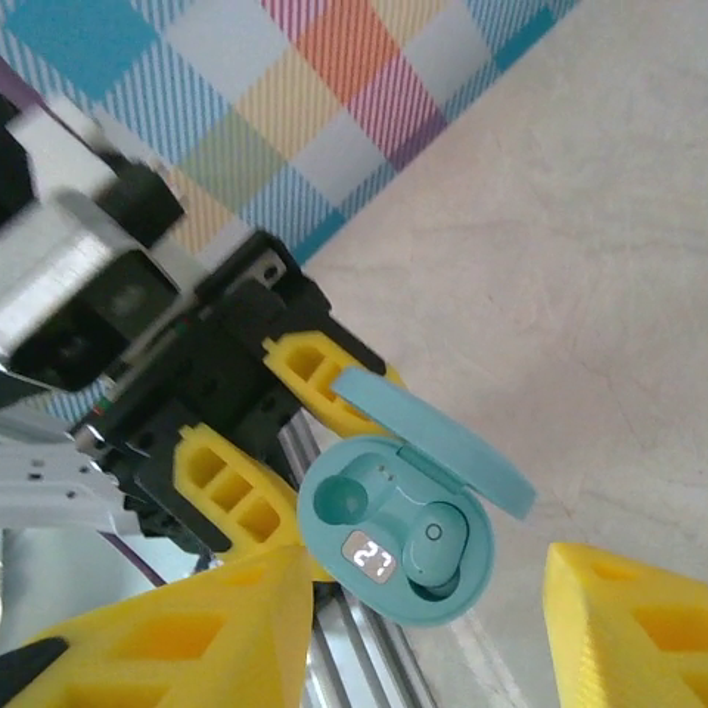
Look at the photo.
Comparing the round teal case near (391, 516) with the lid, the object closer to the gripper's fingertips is the lid.
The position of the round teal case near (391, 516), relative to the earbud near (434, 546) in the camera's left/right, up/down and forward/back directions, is 11 millimeters left, 4 millimeters up and 11 millimeters forward.
